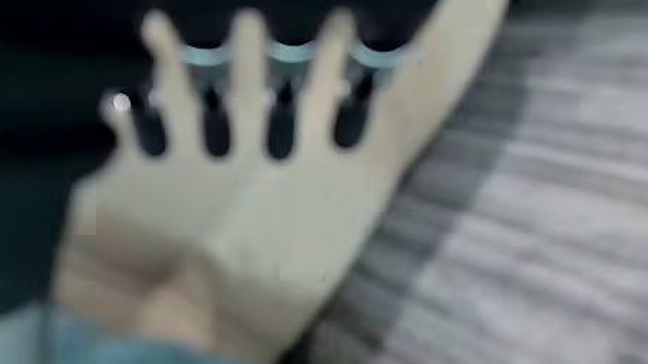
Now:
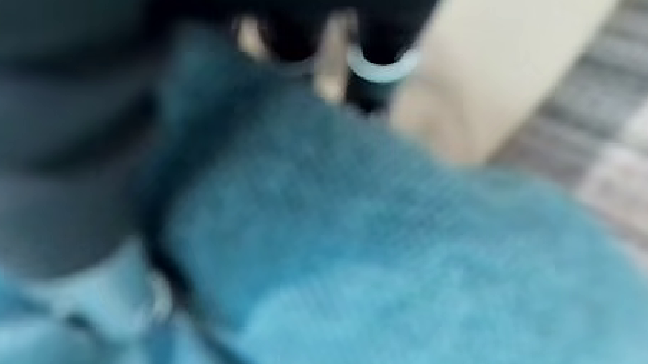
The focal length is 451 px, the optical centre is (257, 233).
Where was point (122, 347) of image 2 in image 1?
out of view
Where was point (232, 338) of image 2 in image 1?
out of view
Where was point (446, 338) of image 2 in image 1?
out of view
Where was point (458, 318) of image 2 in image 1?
out of view
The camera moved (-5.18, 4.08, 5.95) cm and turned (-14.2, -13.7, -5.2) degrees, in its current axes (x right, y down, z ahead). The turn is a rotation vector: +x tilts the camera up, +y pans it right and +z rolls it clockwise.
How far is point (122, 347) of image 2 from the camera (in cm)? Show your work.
Match in image 1: out of view, so can't triangulate
Depth: about 10.0 cm
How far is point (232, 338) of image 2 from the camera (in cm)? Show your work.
Match in image 1: out of view, so can't triangulate
Depth: about 9.6 cm
